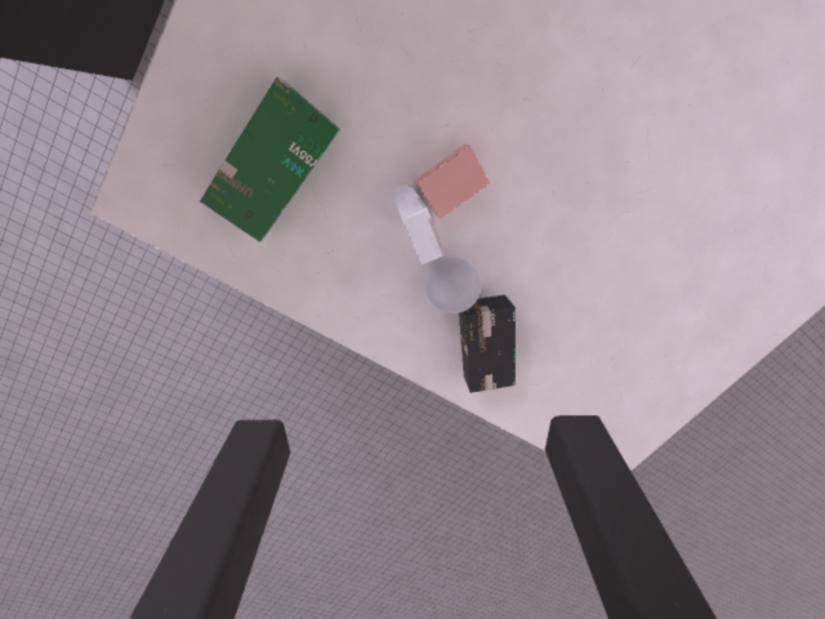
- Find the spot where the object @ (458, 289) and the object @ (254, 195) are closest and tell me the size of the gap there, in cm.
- About 14.3 cm
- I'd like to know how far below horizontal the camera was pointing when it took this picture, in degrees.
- About 63°
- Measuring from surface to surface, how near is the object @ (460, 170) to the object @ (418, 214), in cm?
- About 0.5 cm
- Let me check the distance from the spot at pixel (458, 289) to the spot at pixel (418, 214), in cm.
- About 11.8 cm
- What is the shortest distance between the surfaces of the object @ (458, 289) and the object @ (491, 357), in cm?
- About 0.6 cm
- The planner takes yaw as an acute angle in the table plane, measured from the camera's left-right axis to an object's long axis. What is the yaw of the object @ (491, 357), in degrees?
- About 83°
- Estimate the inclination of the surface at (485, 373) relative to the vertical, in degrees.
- About 90°
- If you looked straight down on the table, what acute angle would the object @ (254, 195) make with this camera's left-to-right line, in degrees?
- About 50°
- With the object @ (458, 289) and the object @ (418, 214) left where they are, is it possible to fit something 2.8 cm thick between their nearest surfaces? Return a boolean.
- True
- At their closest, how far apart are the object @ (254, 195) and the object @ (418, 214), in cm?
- About 6.8 cm
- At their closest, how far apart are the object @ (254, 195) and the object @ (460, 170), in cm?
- About 8.0 cm
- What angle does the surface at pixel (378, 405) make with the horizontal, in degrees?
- About 0°
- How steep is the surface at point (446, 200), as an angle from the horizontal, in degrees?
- About 0°
